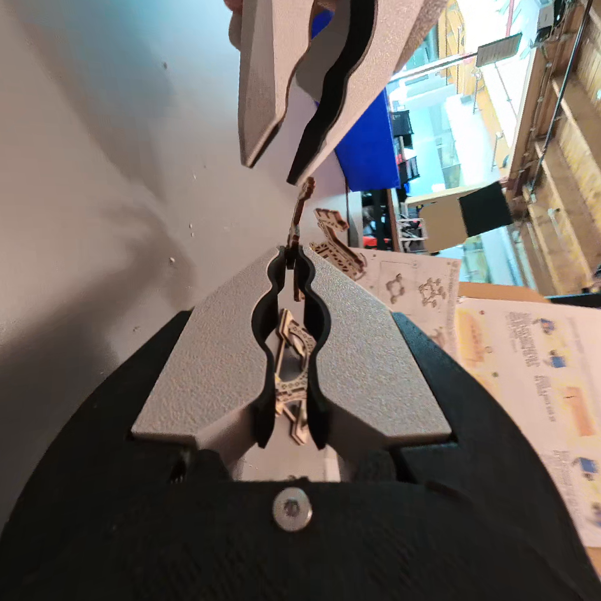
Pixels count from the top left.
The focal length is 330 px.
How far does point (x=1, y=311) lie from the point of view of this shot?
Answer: 9.3cm
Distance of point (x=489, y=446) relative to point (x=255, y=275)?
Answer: 7.6cm
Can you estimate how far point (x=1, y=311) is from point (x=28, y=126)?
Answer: 6.1cm
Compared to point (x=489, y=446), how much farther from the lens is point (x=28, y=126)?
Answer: 3.7cm
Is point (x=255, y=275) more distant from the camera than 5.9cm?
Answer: Yes
